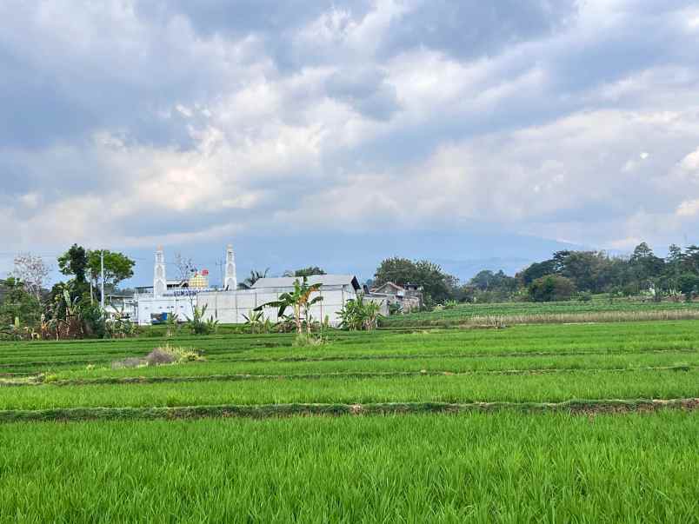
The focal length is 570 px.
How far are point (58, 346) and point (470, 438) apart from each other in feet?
90.7

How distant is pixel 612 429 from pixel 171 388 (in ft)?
27.3

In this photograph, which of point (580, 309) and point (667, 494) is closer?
point (667, 494)

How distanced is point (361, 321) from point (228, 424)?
34.3 m

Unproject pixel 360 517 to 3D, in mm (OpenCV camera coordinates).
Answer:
(68, 1604, 3561)

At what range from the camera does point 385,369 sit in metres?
14.3

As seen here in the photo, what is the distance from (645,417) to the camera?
684 cm

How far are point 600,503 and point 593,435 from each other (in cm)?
223

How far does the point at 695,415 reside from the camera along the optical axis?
6758mm

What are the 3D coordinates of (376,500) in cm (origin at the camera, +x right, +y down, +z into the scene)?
(18, 158, 375)

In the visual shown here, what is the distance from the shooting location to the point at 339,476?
14.2 ft

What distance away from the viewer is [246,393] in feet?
32.8

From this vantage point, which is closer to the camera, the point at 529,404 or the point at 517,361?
the point at 529,404

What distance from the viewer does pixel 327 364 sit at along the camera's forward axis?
16.1 metres

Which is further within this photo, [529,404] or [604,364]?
[604,364]

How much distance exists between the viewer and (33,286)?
5350 centimetres

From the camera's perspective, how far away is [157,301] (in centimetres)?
5366

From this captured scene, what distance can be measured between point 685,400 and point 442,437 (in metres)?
5.08

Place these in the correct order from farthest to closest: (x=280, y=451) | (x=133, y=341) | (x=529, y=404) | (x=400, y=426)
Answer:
1. (x=133, y=341)
2. (x=529, y=404)
3. (x=400, y=426)
4. (x=280, y=451)

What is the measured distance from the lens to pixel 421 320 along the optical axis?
48.2m

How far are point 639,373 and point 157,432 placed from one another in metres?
9.63

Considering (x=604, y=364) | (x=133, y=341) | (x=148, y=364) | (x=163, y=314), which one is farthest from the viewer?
(x=163, y=314)

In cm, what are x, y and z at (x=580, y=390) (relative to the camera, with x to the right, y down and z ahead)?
(380, 212, 934)
